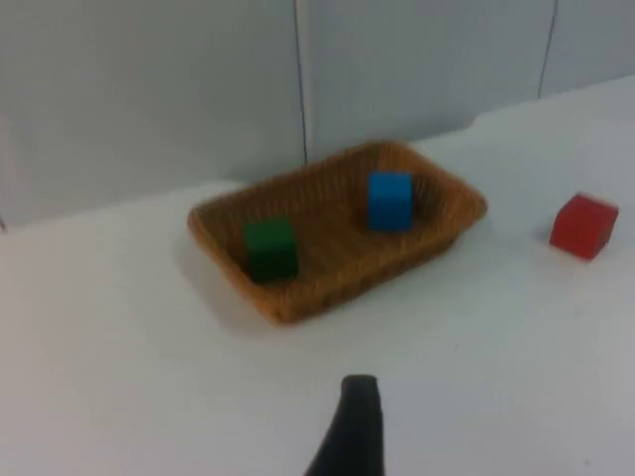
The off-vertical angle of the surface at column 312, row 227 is 90°.
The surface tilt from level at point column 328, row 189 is 72°.
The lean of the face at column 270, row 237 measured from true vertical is 89°.
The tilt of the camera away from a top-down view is 51°.
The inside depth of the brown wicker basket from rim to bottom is 6 centimetres.
